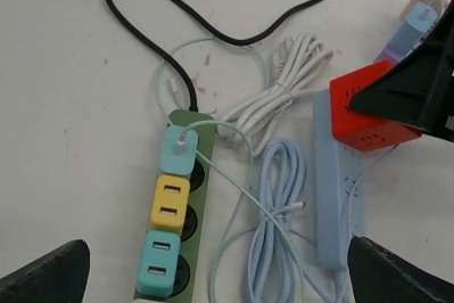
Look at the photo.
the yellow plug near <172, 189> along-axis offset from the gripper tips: 13.4 centimetres
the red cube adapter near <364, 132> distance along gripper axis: 20.1 centimetres
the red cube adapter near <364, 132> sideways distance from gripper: 11.5 centimetres right
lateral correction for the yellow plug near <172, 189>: Left
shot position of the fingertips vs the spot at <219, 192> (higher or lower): Lower
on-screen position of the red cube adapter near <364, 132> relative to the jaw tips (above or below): Above
